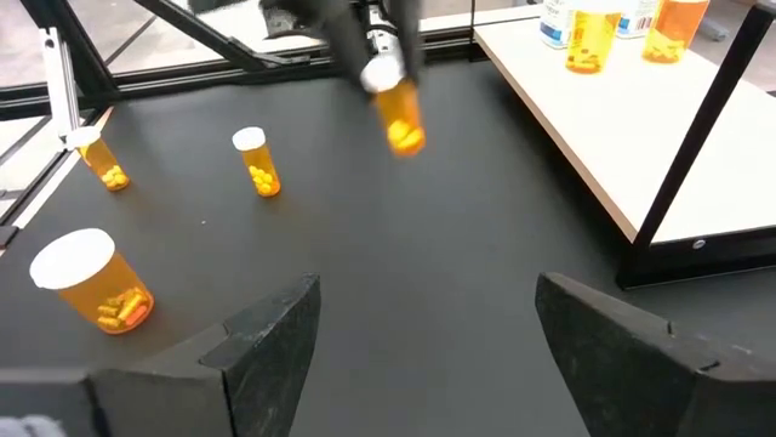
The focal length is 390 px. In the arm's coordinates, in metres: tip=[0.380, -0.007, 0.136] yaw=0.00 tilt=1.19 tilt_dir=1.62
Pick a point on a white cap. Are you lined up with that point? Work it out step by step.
White cap: pixel (74, 256)
Going straight down, the gripper lands: below the image
Error right in the image: about -0.222 m
Error up in the image: about 0.097 m
Image right, in the arm's axes = (cos(yaw), sin(yaw)) = (cos(0.00), sin(0.00)) = (1.000, 0.000)
Image up, in the arm's axes = (-sin(yaw), cos(yaw)) = (0.000, 1.000)
Move = error right * image right + error up * image up = -0.222 * (1.000, 0.000) + 0.097 * (0.000, 1.000) = (-0.222, 0.097) m
New position = tip + move = (0.380, -0.007) + (-0.222, 0.097) = (0.158, 0.090) m
Length of the move = sqrt((-0.222)^2 + 0.097^2) = 0.242 m
Lined up (within 0.02 m)? 0.242 >= 0.02, so no
